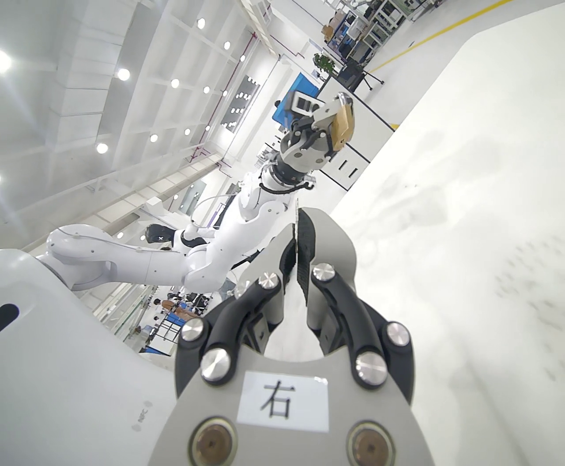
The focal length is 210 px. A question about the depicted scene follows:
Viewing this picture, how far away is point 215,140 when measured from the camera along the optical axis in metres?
5.757

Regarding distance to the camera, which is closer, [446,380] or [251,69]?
[446,380]

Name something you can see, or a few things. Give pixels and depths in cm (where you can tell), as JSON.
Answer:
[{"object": "lock", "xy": [343, 126], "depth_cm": 23.8}, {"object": "key", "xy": [297, 211]}]

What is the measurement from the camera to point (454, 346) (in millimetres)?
173

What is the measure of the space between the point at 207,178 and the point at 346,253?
6.118m

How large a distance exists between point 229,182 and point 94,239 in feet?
18.151

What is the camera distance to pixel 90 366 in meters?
0.273

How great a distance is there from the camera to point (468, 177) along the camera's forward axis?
25.1cm

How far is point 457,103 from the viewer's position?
341mm

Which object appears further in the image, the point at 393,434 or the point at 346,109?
the point at 346,109

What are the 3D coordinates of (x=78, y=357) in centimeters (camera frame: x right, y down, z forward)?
(-29.8, 19.2, 26.8)

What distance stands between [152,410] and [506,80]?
68.0 cm

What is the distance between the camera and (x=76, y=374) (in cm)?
25.3

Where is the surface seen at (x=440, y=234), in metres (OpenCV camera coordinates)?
(0.179, 0.013, 0.246)

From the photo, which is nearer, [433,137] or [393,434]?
[393,434]

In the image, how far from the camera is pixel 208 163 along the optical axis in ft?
19.295

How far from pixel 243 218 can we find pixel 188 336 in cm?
35.9

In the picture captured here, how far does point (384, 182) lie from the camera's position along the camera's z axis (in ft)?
1.380
